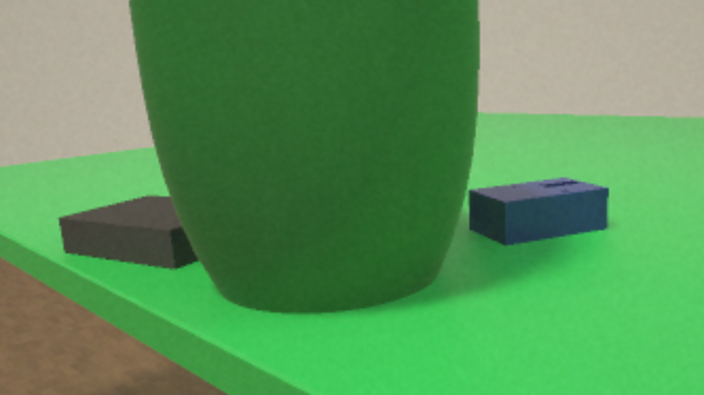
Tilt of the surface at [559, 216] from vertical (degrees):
0°
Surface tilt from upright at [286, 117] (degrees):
4°
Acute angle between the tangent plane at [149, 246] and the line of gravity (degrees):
0°
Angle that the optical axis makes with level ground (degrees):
11°
